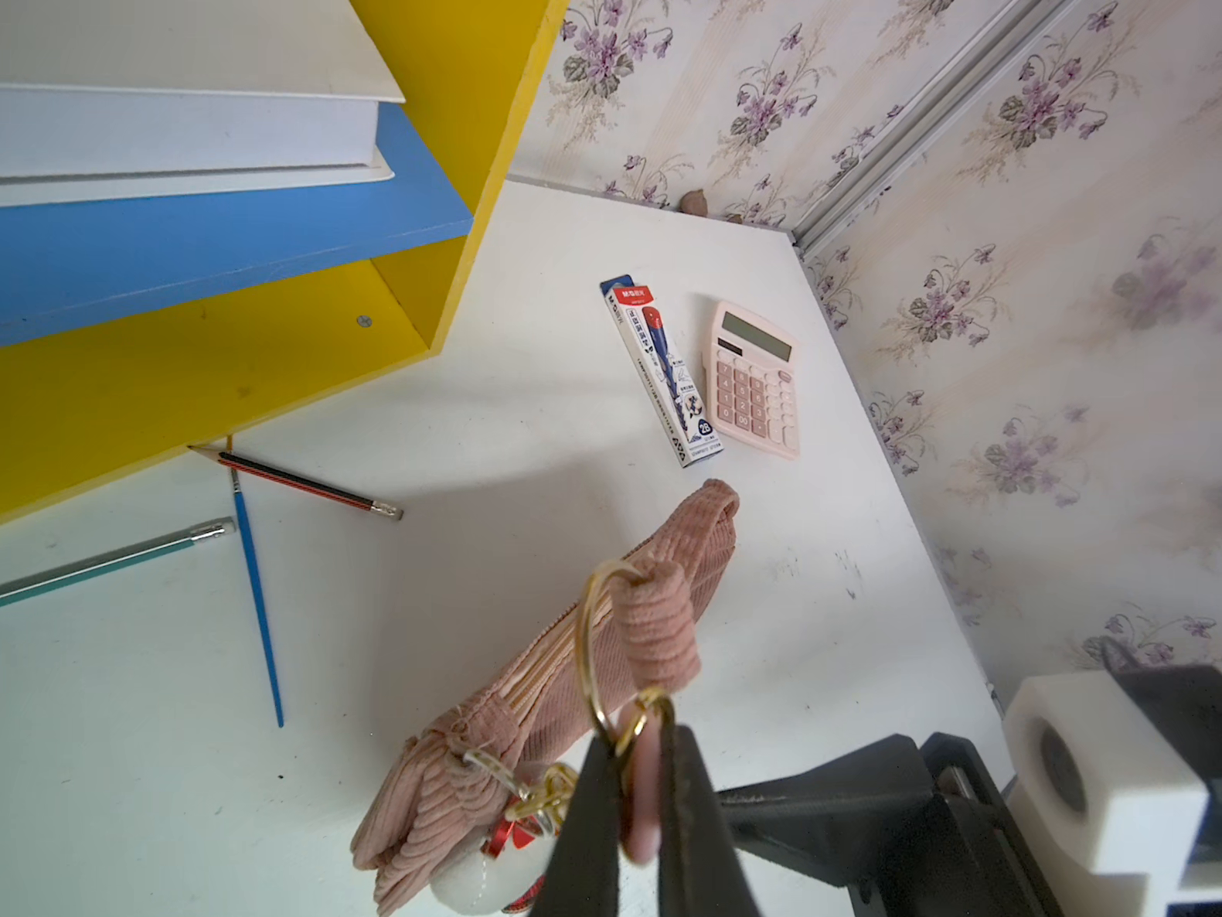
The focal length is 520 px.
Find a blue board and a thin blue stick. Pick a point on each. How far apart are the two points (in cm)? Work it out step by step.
Blue board: at (254, 240), depth ≈ 22.8 cm
Thin blue stick: at (244, 526), depth ≈ 30.3 cm
Difference across the image ≈ 14.2 cm
Depth difference = 30.3 − 22.8 = 7.5 cm
Total distance = √(difference across the image² + depth difference²) = √(14.2² + 7.5²) = 16.1 cm
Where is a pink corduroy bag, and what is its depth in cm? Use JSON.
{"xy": [434, 778], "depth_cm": 23.6}
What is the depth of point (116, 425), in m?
0.28
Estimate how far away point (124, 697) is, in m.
0.26
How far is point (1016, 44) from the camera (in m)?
0.60
